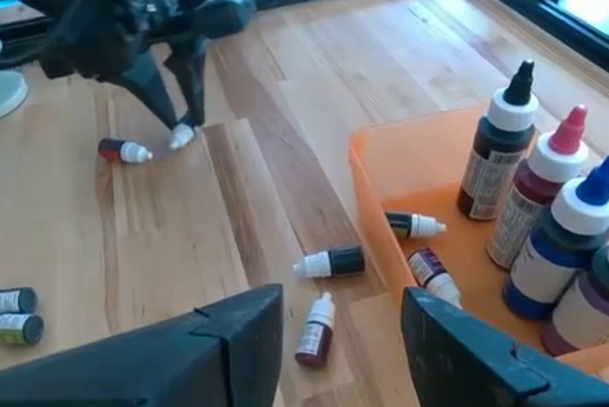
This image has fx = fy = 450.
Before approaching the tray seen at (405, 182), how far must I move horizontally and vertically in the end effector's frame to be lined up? It's 7 cm to the right and 4 cm down.
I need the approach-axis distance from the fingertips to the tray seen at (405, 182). The tray seen at (405, 182) is 25 cm ahead.
